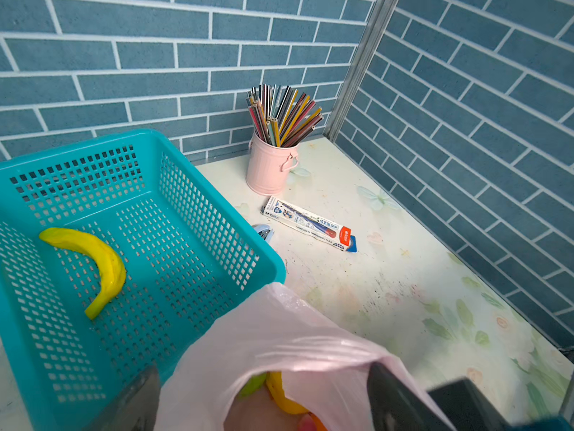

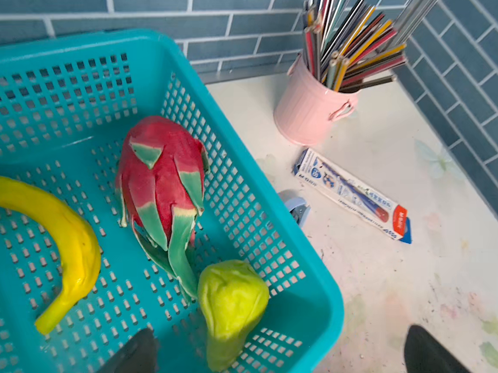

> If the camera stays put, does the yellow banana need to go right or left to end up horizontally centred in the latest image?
right
